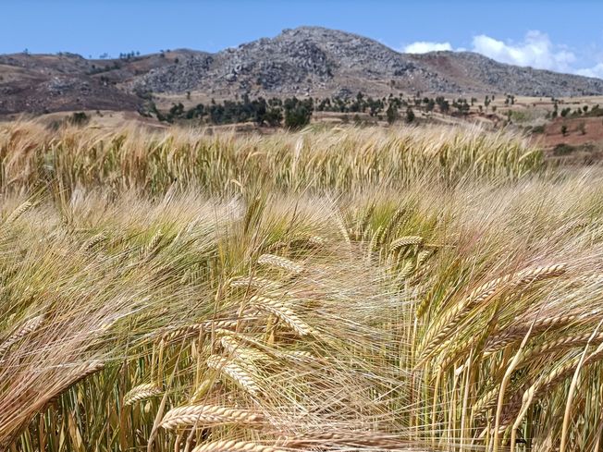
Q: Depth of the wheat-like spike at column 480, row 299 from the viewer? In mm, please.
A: 670
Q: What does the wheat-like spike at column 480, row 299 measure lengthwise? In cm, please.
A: 11.0
